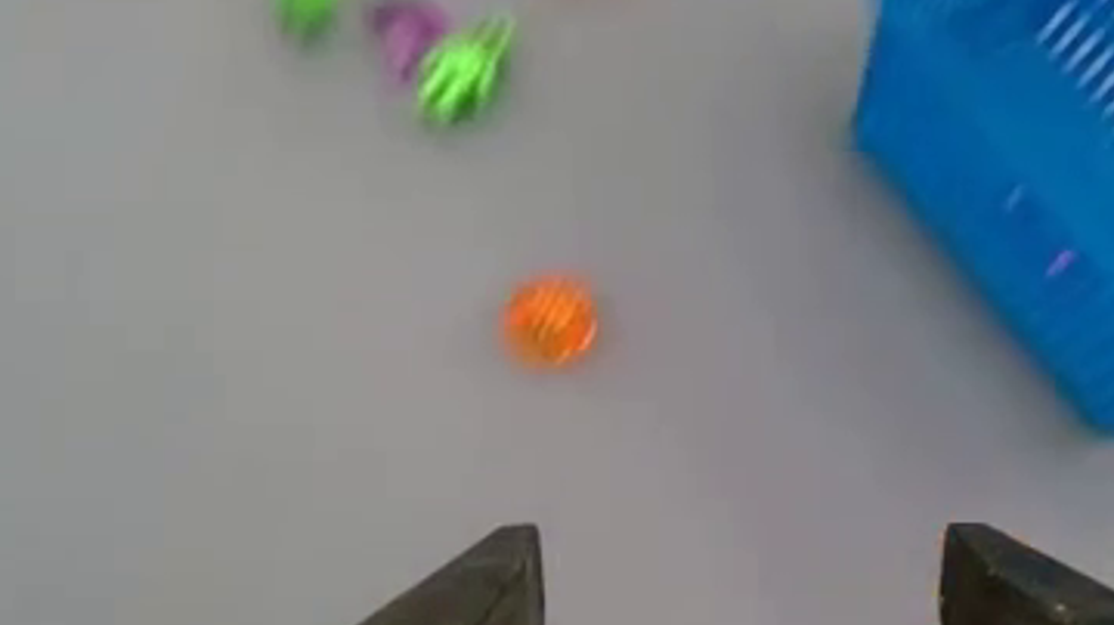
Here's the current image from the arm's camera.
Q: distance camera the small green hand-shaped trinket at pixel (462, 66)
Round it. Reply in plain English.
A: The small green hand-shaped trinket at pixel (462, 66) is at a depth of 0.29 metres.
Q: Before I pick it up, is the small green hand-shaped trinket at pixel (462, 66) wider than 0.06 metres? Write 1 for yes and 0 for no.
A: 0
